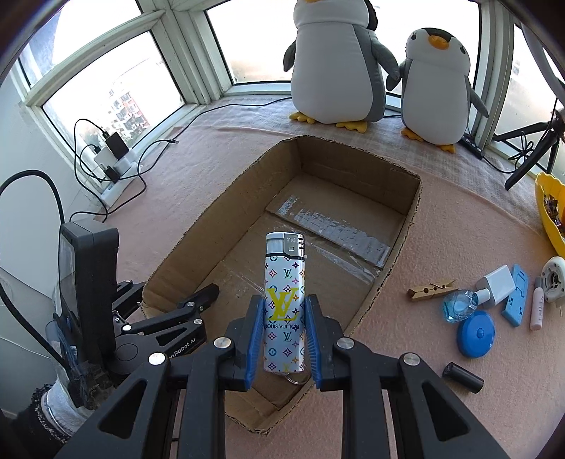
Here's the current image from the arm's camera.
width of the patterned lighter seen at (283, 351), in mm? Just about 21 mm.
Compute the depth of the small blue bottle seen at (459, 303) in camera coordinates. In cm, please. Roughly 15.3 cm.
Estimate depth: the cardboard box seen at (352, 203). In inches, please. The cardboard box seen at (352, 203) sits about 9.6 in away.
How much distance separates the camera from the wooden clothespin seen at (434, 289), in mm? It's 175 mm away.
